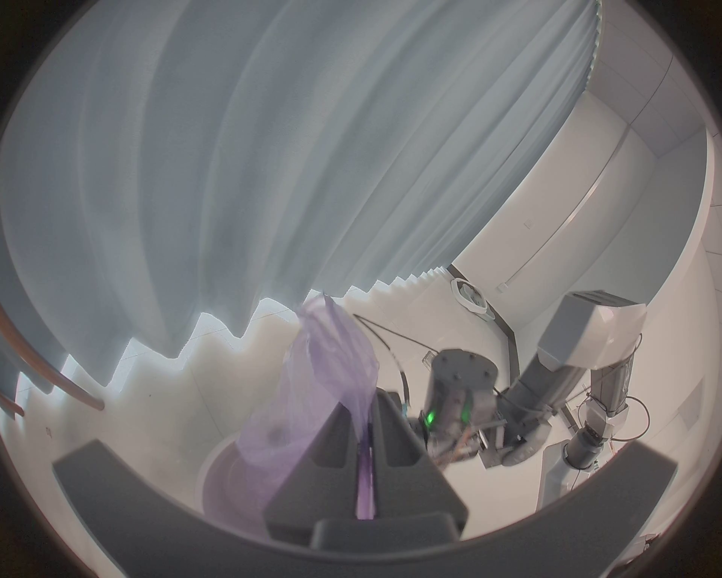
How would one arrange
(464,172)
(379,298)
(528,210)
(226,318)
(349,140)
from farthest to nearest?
(528,210), (379,298), (464,172), (226,318), (349,140)

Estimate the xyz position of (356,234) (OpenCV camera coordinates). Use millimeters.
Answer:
(-14, -168, 584)

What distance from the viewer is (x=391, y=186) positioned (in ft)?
1.62

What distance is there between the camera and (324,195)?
42.9cm

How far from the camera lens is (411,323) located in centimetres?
100.5

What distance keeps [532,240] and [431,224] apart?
1.47 metres

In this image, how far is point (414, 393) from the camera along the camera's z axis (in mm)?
697

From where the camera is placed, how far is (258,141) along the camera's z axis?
9.58 inches

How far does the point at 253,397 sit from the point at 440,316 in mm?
1144

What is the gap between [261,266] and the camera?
34.8cm

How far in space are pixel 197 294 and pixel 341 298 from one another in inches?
22.50

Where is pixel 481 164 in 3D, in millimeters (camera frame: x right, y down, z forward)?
(506, -523, 647)

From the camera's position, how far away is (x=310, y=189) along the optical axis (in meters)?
0.39

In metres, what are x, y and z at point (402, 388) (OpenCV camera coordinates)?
(0.161, 0.380, 0.695)

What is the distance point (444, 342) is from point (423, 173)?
88.8 centimetres

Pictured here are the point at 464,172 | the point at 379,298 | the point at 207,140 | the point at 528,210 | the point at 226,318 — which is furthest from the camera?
the point at 528,210

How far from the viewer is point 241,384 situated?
0.42m

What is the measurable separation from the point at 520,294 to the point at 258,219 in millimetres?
2212

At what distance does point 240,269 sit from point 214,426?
0.36 m

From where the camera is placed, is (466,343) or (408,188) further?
(466,343)

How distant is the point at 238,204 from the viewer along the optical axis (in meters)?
0.29

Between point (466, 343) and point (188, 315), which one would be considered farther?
point (466, 343)
